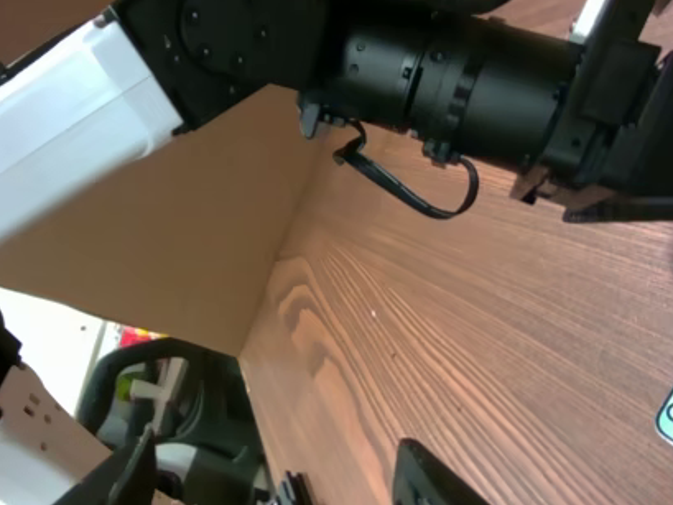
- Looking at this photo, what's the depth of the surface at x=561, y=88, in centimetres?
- 20.9 centimetres
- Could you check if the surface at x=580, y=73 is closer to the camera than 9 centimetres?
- No
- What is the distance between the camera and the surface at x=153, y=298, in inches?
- 34.2 inches
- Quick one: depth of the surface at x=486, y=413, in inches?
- 14.4 inches
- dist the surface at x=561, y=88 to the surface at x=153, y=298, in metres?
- 0.780 metres
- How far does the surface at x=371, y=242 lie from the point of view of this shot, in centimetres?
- 60.6 centimetres
